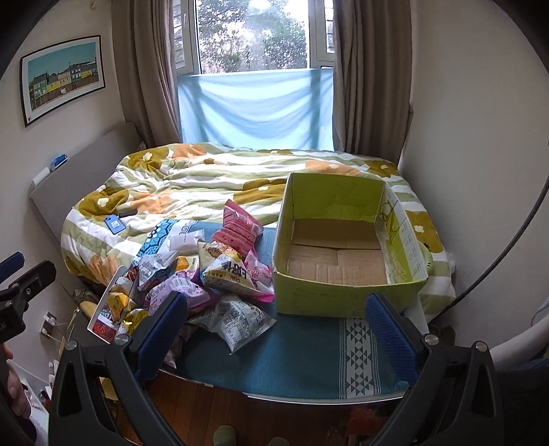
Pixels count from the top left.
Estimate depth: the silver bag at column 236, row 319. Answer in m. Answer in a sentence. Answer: Seen from the camera, the silver bag at column 236, row 319 lies at a depth of 0.295m.
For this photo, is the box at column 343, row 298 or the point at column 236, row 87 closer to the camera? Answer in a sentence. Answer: Between the box at column 343, row 298 and the point at column 236, row 87, the one more in the foreground is the box at column 343, row 298.
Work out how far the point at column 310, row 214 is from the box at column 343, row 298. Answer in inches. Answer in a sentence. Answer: The point at column 310, row 214 and the box at column 343, row 298 sit about 11.5in from each other.
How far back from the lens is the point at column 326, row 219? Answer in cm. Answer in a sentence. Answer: The range from the camera to the point at column 326, row 219 is 53.4cm.
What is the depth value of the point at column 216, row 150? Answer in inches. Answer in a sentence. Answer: Looking through the camera, the point at column 216, row 150 is about 52.6in away.
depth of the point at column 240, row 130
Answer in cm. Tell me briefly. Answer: The point at column 240, row 130 sits 148.5cm from the camera.
